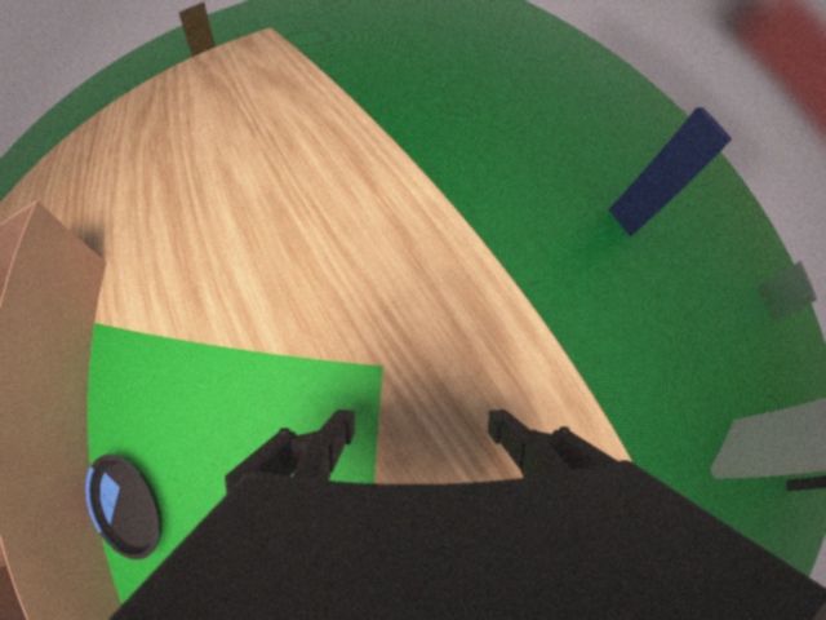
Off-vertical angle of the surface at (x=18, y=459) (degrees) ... 0
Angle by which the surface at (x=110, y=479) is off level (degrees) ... 1
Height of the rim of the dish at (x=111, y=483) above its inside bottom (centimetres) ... 1
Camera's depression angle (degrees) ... 68
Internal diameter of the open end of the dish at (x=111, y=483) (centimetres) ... 7
